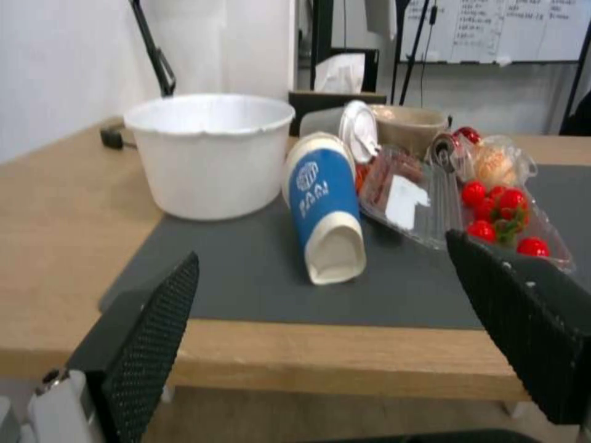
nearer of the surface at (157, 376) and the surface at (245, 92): The surface at (157, 376).
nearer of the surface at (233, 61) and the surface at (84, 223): The surface at (84, 223).
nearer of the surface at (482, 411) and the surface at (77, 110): The surface at (77, 110).
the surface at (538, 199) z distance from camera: 17 inches.
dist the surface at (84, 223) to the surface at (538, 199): 24 inches.
